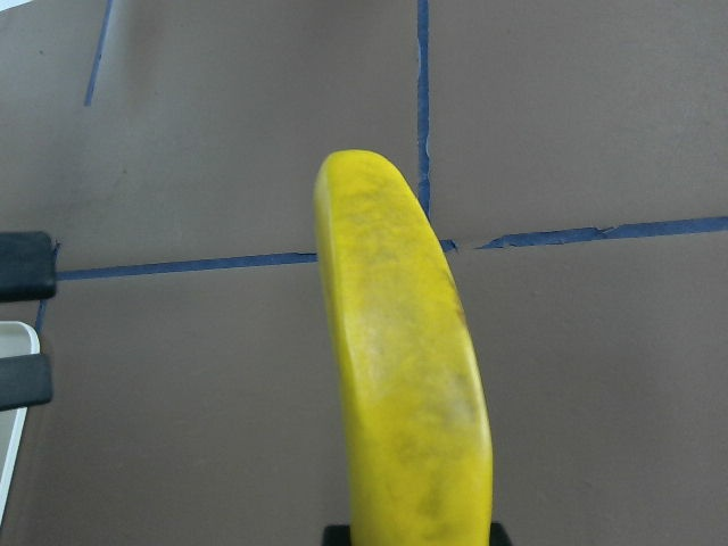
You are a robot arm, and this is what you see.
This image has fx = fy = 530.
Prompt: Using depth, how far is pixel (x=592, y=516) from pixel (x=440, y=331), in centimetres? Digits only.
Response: 26.4

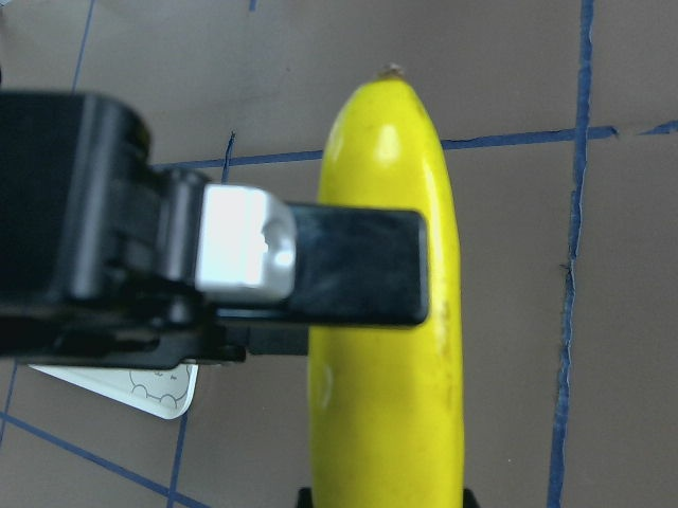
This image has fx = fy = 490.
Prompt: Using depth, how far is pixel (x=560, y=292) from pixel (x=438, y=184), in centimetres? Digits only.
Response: 31.0

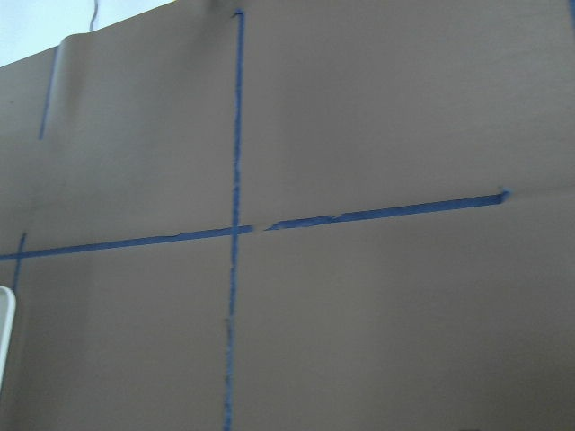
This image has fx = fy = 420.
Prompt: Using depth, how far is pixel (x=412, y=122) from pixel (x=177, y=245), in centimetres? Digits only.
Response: 33.3

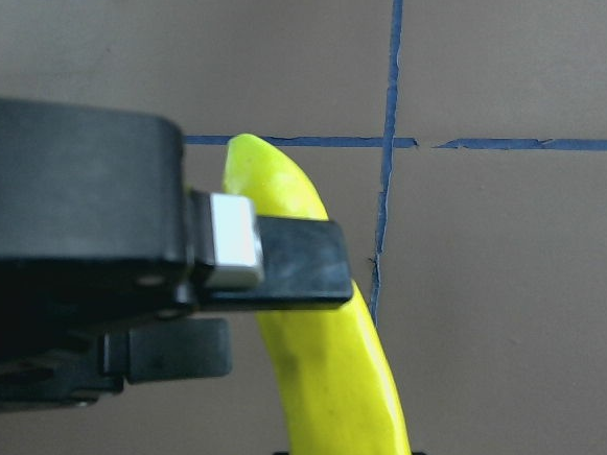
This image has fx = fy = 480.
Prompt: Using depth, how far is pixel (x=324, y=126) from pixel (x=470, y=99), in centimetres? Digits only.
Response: 13.3

